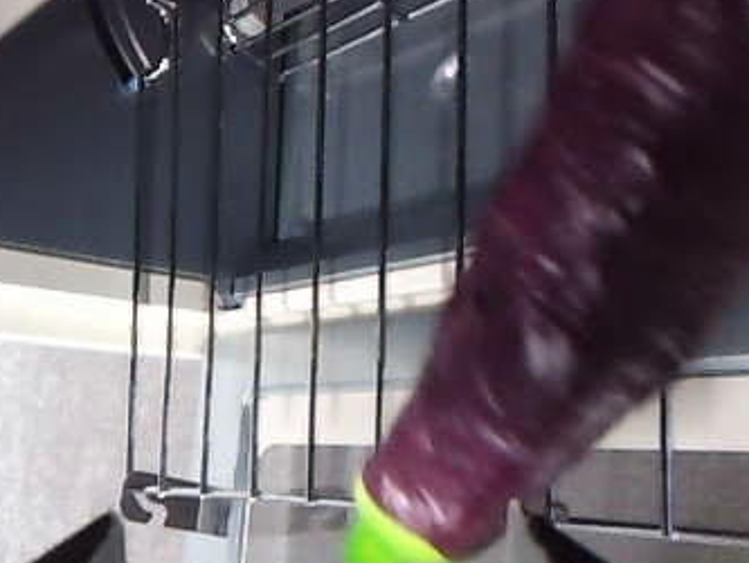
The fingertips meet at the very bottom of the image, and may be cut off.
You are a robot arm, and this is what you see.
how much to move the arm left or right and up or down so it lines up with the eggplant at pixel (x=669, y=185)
The horizontal and vertical correction to target the eggplant at pixel (x=669, y=185) is 4.5cm to the right and 4.4cm up.

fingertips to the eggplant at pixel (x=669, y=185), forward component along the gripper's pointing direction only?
The axial distance from the jaws to the eggplant at pixel (x=669, y=185) is 1.5cm.

